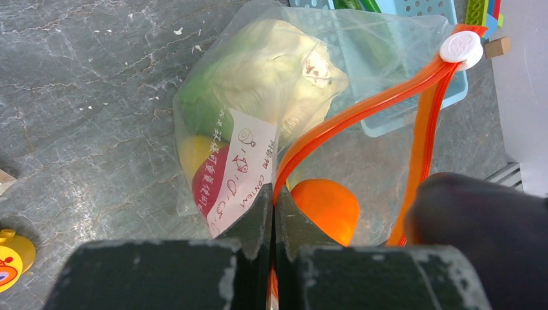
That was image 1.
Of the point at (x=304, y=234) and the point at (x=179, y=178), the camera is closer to the point at (x=304, y=234).
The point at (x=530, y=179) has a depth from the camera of 61.2 cm.
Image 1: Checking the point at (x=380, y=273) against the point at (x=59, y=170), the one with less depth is the point at (x=380, y=273).
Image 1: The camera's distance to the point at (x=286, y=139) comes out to 18.4 cm.
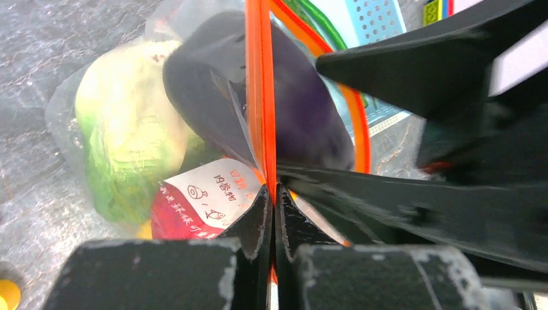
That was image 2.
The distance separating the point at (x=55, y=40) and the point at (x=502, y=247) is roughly 38.1 cm.
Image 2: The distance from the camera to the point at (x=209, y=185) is 20.1 cm.
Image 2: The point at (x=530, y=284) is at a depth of 7.4 cm.
